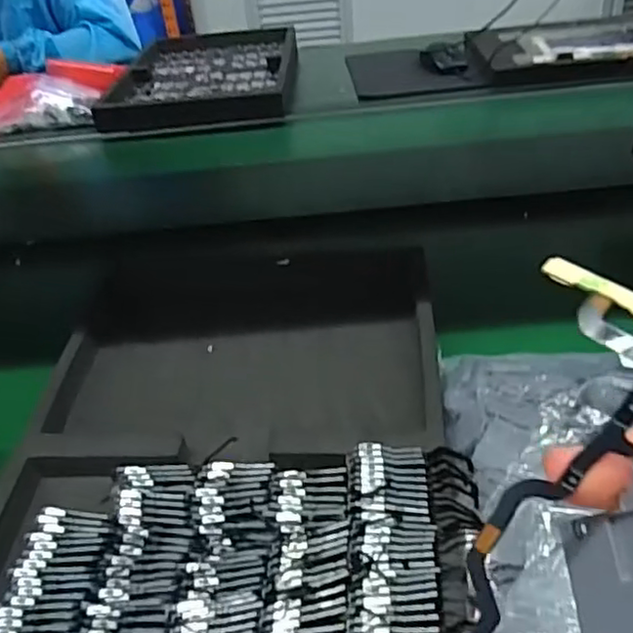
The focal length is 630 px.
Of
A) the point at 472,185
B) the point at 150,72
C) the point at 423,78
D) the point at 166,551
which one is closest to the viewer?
the point at 166,551

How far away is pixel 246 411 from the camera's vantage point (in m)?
0.47

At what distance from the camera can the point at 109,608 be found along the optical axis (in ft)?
1.15

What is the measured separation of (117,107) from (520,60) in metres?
0.62

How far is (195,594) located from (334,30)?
8.948 feet

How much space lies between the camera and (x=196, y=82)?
108.4 centimetres

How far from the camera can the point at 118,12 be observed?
1.28 meters

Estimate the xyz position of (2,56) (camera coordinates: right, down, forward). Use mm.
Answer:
(-592, -490, 1190)

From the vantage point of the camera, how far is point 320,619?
0.33 m

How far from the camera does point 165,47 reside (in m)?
1.28

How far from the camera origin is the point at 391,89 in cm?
102.0

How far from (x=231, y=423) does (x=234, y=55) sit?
950 mm

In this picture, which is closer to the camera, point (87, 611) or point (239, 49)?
point (87, 611)

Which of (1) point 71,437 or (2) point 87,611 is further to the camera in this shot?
(1) point 71,437

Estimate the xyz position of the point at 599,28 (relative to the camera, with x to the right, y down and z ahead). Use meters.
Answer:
(0.494, -0.502, 1.103)

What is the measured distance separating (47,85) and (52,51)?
220 mm

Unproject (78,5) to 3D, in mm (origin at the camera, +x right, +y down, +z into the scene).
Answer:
(-468, -612, 1244)

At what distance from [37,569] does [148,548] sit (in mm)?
64

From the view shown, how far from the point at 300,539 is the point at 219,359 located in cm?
19.8

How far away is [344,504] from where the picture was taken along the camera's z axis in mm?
381

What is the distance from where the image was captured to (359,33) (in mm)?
2714

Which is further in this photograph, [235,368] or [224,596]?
[235,368]

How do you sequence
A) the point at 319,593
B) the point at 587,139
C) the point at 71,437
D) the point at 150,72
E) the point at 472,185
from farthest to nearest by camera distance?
1. the point at 150,72
2. the point at 472,185
3. the point at 587,139
4. the point at 71,437
5. the point at 319,593
